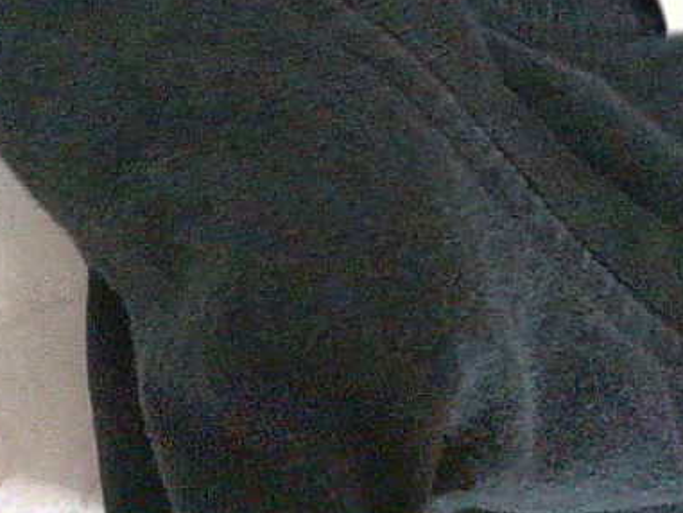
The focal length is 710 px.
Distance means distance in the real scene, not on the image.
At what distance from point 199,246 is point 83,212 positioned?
1.9cm

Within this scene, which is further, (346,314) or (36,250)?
(36,250)

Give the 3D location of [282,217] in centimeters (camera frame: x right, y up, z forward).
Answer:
(-0.7, 0.4, 8.2)

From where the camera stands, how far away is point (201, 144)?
8.7cm

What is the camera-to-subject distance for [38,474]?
4.52 inches

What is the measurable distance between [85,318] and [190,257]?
4.6cm

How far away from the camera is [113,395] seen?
0.110 m

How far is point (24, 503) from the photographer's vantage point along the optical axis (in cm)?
11.4

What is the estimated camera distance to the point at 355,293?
0.080m

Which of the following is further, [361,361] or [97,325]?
[97,325]

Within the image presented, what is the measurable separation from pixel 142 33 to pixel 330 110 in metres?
0.027

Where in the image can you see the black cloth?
[454,217]

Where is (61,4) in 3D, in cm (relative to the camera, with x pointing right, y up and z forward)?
(-3.7, 3.3, 9.5)

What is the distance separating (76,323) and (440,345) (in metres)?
0.067

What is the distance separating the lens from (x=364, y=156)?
0.292 ft

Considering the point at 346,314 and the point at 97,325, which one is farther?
the point at 97,325

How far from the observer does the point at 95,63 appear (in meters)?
0.092

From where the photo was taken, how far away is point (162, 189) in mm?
86
